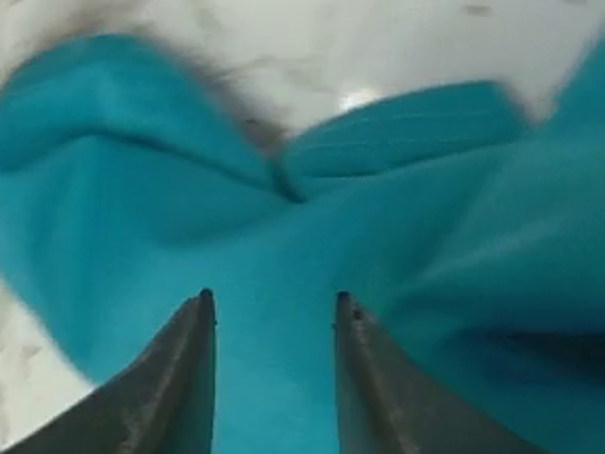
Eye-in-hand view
Distance of pixel (374, 49) from the lens? Use m. Tell me briefly.
Somewhere near 0.218 meters.
Distance of pixel (277, 336) from the lens? Use m. Tell me briefly.
Somewhere near 0.206 meters.
Distance of pixel (247, 431) from the lens? Use m. Tell me briefly.
Somewhere near 0.216 meters.
Distance of pixel (127, 178) from the lens? Use m. Tell me briefly.
Somewhere near 0.224 meters.
Distance of pixel (178, 330) from the lens? Use m. Tell me briefly.
Somewhere near 0.126 meters.
Distance of pixel (504, 125) from the lens? Use m. Tell me briefly.
Somewhere near 0.201 meters.
distance camera pixel (291, 315)
Use m. Tell me briefly.
About 0.203 meters.
